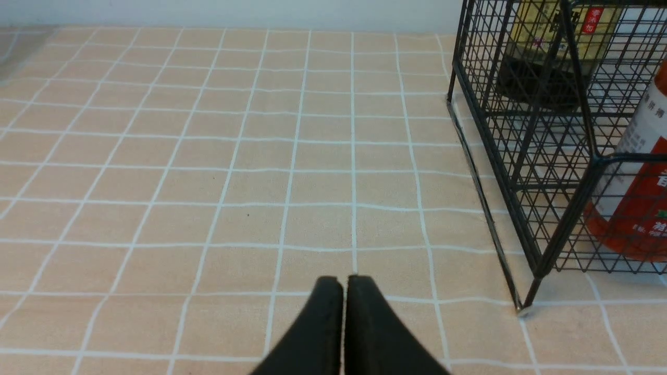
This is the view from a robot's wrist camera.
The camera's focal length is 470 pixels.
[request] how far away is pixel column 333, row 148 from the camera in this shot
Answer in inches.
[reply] 15.1 inches
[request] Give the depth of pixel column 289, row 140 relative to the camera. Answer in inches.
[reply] 15.4 inches
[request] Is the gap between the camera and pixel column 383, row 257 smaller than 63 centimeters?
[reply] yes
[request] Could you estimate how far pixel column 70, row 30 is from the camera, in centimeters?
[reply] 53.6 centimeters
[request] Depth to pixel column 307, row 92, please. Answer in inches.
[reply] 17.7 inches
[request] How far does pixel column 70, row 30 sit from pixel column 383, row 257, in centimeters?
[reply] 46.6 centimeters
